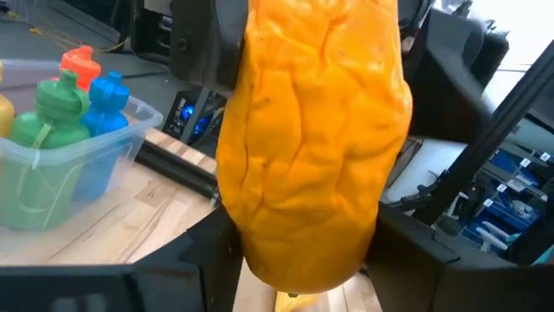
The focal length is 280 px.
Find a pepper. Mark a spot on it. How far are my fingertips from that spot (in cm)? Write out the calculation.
Where the fingertips would meet: at (304, 208), depth ~ 11.0 cm
Pepper: at (312, 147), depth ~ 7.1 cm
Ahead = object depth - fingertip depth = 7.1 - 11.0 = -3.9 cm
Right of the fingertips ~ -0.2 cm
Down from the fingertips ~ -2.2 cm
Distance = sqrt(ahead**2 + right**2 + down**2) = sqrt((-3.9)**2 + (-0.2)**2 + (-2.2)**2) = 4.5 cm
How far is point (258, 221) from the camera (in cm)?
7.8
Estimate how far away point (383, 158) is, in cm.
7.6
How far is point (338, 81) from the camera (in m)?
0.069
